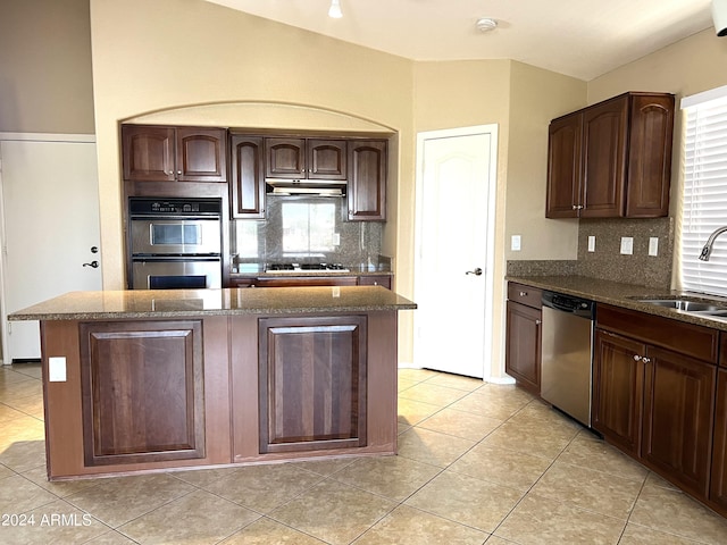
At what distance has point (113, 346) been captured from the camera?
2502 millimetres

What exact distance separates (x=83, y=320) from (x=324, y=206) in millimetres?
2892

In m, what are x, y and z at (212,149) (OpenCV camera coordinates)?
(-1.29, -1.05, 4.23)

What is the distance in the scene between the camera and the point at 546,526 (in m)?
2.17

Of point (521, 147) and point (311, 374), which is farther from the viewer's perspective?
point (521, 147)

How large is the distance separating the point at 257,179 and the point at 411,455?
2811 millimetres

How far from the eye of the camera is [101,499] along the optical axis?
2.35m

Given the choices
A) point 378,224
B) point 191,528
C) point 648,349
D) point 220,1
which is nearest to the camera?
point 191,528

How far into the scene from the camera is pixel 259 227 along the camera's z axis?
4906 mm

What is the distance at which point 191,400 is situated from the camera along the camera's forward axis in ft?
8.52

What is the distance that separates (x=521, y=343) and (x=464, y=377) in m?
0.69

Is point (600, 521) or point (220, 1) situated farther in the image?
point (220, 1)

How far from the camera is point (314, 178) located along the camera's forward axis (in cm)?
462

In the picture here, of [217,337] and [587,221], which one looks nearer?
[217,337]

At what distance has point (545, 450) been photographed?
9.69 ft

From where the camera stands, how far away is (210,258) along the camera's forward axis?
4238mm

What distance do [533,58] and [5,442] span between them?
4538mm

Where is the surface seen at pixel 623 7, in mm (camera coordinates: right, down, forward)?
(1520, -1554, 2902)

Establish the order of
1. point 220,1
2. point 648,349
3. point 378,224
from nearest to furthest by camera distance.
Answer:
point 648,349 → point 220,1 → point 378,224

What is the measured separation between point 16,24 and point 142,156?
1.82 meters

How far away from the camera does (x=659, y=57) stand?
3.43 m

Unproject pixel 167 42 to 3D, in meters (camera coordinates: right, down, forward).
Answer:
(-1.56, -1.84, 3.95)

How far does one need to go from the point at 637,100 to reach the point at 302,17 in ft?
8.28
